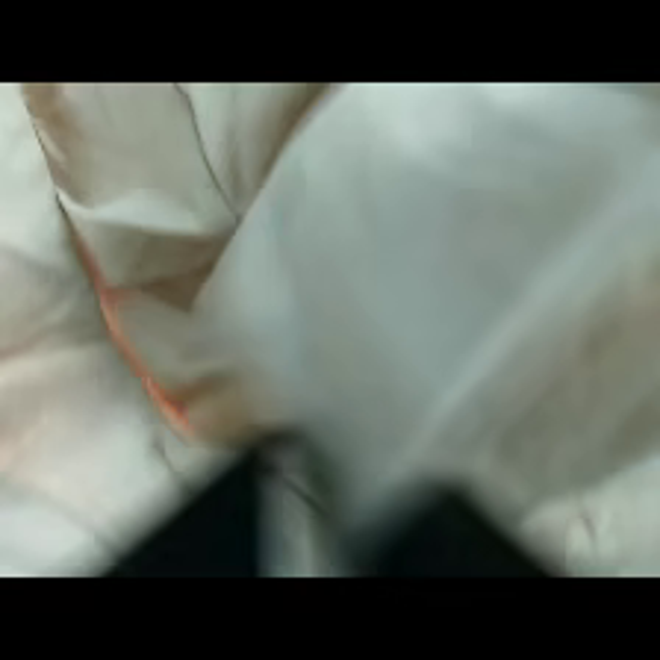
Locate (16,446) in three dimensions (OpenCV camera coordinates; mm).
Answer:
(-89, 32, 216)

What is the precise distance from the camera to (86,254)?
0.713 ft

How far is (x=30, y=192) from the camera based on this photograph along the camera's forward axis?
21.6 cm

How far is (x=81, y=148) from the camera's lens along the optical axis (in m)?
0.215

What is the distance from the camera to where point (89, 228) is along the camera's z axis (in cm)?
21.5

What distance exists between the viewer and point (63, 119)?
214mm

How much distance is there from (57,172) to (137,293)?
44 mm

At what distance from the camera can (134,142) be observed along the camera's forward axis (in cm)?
21.6

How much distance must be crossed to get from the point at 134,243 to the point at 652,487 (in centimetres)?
20.5

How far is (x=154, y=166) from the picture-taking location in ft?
0.714

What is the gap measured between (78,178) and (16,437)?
8.2 centimetres

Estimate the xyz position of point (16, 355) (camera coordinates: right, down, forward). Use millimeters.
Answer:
(-89, 4, 216)

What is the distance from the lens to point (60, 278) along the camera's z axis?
8.60 inches

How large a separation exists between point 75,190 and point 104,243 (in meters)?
0.018

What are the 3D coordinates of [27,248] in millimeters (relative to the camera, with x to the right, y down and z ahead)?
(-85, -28, 216)

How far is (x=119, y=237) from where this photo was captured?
21.7 centimetres
